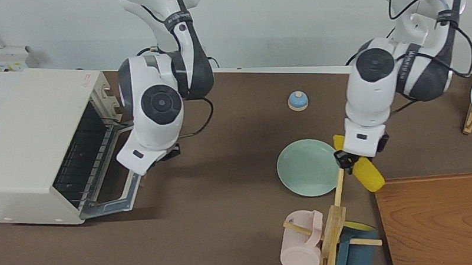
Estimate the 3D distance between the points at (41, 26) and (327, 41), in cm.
141.6
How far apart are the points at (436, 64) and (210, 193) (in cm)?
63.6
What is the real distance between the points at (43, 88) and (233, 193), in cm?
54.3
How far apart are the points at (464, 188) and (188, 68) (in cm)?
77.9
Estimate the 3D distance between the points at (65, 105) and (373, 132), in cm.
73.1
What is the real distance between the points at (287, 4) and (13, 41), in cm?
139.7
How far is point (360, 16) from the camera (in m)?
1.81
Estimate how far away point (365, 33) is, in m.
1.88
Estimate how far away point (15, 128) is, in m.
0.83
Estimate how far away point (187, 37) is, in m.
0.73
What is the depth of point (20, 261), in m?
0.86
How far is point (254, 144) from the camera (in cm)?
107.1
